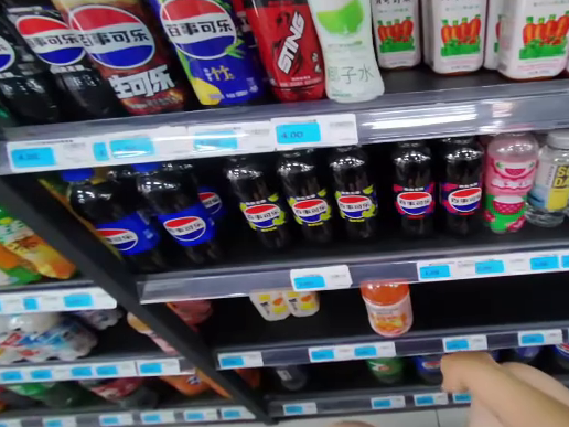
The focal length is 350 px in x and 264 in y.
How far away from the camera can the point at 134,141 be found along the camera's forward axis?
0.38m

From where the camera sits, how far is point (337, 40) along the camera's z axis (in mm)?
282

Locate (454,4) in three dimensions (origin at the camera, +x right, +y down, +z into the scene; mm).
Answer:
(169, -286, 291)

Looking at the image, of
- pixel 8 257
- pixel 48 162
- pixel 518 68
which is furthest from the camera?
pixel 8 257

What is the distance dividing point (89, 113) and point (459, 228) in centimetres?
48.1

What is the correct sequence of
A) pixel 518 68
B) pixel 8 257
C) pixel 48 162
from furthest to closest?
pixel 8 257
pixel 48 162
pixel 518 68

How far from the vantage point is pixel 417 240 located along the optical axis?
0.52 metres

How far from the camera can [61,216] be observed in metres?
0.50

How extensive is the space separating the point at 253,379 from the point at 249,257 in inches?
23.78

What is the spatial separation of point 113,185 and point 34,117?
13.9cm

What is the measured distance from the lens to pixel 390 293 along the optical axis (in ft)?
1.96

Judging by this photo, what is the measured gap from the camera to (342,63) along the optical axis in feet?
0.97

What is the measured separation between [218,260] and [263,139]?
32.9 cm

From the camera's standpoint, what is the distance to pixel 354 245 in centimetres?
55.4

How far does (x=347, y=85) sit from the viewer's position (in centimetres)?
30.8

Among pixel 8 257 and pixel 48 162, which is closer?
pixel 48 162

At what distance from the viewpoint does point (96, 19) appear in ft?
1.00

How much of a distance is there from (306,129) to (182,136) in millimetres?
118

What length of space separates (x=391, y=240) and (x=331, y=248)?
96 millimetres

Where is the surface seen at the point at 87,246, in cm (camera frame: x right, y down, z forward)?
(-23.9, 4.8, 54.9)

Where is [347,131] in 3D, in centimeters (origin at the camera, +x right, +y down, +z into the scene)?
(5.7, -9.9, 31.4)
